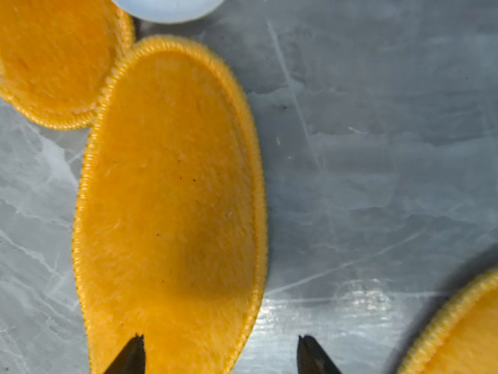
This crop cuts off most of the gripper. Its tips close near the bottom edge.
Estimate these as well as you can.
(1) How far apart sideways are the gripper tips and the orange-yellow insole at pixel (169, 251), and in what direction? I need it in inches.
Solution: Something like 0.9 inches to the left.
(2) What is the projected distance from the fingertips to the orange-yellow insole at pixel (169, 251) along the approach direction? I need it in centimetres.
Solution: 3.0 centimetres more.
